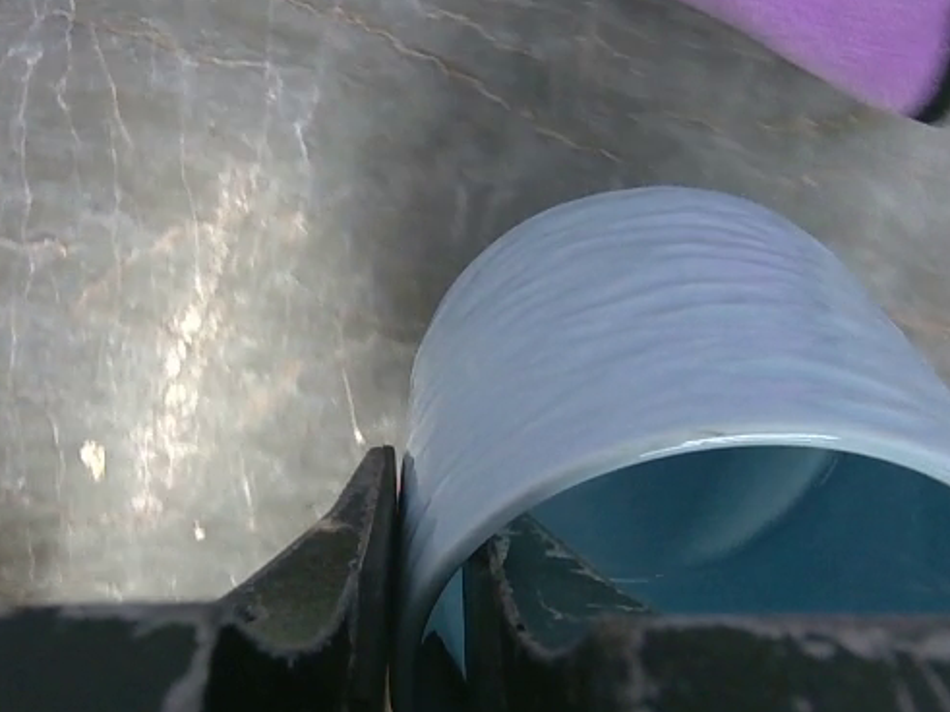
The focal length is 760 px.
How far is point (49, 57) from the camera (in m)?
0.169
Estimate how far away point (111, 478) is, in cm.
20.4
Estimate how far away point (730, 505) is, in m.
0.159
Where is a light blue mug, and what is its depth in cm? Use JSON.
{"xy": [656, 374], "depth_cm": 9.0}
